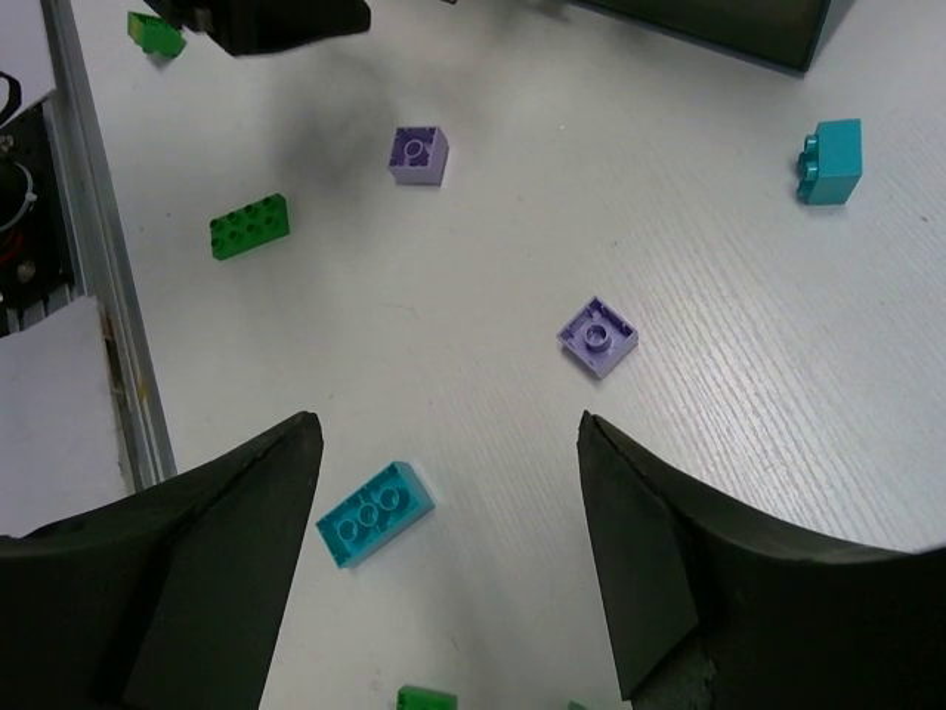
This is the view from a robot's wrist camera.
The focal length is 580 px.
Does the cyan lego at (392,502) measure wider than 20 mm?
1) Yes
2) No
1)
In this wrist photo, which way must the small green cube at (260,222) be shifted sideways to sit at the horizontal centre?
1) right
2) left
1)
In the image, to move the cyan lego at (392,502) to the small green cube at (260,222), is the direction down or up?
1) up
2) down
1)
